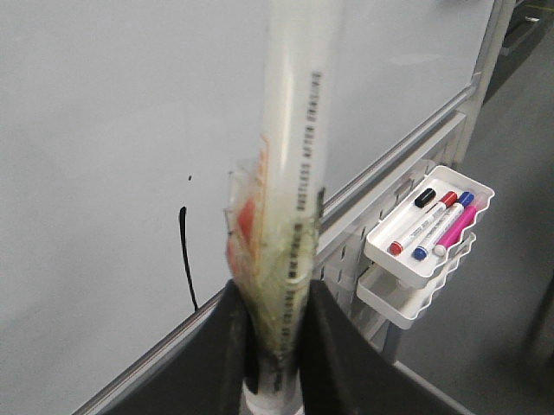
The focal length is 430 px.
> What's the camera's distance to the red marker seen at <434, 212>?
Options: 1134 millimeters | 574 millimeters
574 millimeters
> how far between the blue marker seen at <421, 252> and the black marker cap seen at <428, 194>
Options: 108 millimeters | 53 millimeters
108 millimeters
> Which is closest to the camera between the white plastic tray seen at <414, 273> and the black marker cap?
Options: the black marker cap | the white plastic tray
the white plastic tray
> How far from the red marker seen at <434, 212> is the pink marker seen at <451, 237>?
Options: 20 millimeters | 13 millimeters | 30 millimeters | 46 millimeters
46 millimeters
